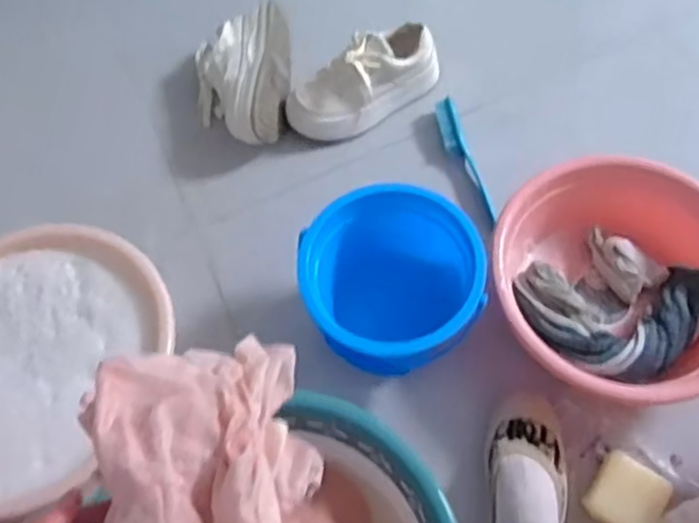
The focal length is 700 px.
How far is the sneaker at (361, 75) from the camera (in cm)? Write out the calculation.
Edge pixels: (291, 128), (434, 38)
True size across the line of sight ≈ 25.0 cm
Size in the image = √((434 - 291)² + (128 - 38)²) = 169 px
Distance = focal length · true size / size in the image = 700 · 25.0 / 169 = 103.6 cm
